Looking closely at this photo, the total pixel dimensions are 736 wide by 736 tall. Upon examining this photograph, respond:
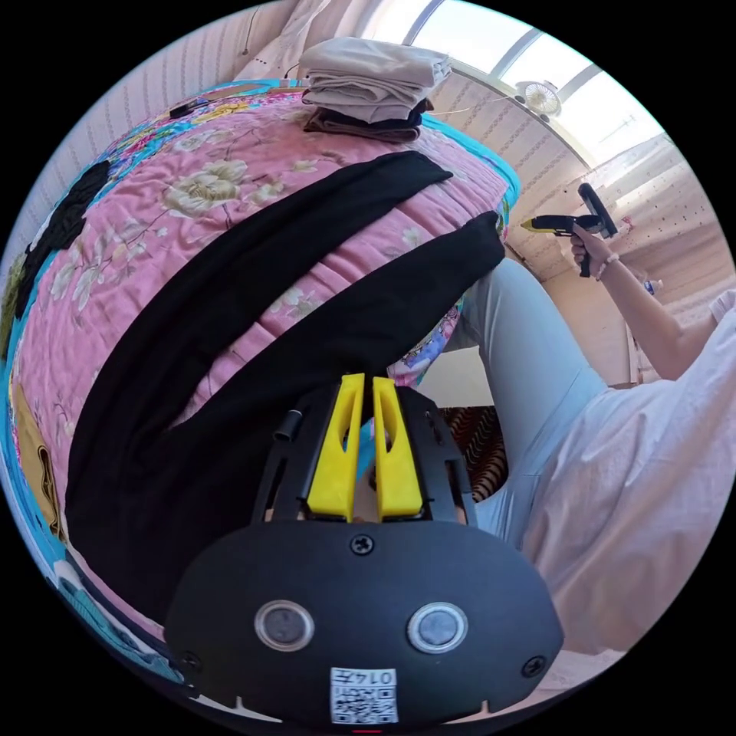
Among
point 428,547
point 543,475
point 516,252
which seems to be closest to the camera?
point 428,547

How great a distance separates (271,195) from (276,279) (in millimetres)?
191

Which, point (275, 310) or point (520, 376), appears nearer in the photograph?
point (275, 310)

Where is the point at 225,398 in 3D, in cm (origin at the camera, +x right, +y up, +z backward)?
(-15.3, -2.3, -19.5)

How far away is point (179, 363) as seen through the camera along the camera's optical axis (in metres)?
0.196

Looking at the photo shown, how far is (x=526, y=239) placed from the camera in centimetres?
132.7

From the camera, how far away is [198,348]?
0.208 metres

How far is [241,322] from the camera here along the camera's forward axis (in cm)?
23.4

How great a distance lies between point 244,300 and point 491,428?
54.7cm

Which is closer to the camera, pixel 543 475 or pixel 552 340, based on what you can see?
pixel 543 475

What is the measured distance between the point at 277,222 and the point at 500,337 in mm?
455

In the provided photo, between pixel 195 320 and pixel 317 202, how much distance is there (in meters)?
0.257

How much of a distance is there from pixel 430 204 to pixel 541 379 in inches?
15.88

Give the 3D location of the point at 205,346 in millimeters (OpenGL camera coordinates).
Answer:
(-197, 35, -212)

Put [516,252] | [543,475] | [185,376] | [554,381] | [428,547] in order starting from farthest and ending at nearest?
[516,252]
[554,381]
[543,475]
[185,376]
[428,547]

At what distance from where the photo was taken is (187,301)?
205 millimetres

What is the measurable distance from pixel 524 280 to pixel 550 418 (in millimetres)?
307

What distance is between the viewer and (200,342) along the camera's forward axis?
20.9 centimetres

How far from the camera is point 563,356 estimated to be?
31.3 cm

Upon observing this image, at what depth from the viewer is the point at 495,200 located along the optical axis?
0.462m

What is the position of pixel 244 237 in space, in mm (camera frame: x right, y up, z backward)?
(-175, 192, -232)

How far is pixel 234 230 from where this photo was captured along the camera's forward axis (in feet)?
0.749

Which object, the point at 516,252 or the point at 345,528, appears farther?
the point at 516,252
